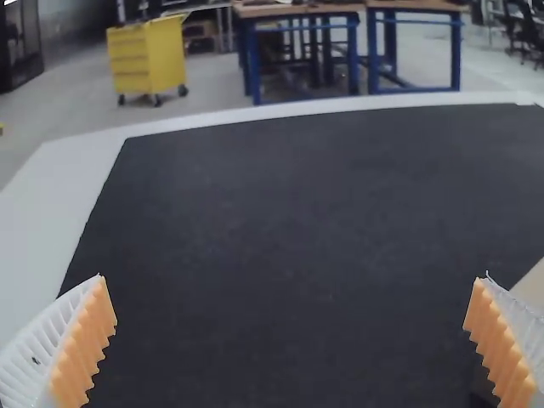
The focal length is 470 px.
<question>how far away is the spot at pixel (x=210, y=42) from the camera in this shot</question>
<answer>Approximately 706.3 centimeters</answer>
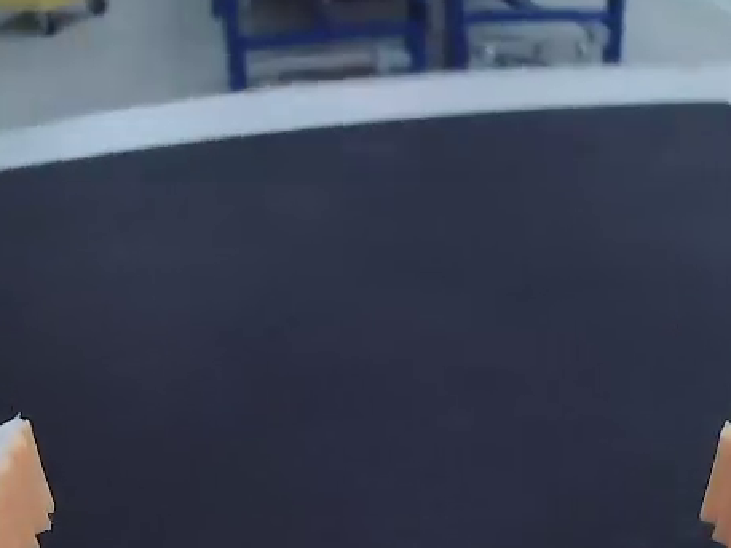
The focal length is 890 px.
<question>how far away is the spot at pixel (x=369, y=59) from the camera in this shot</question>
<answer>Approximately 339.8 centimeters</answer>
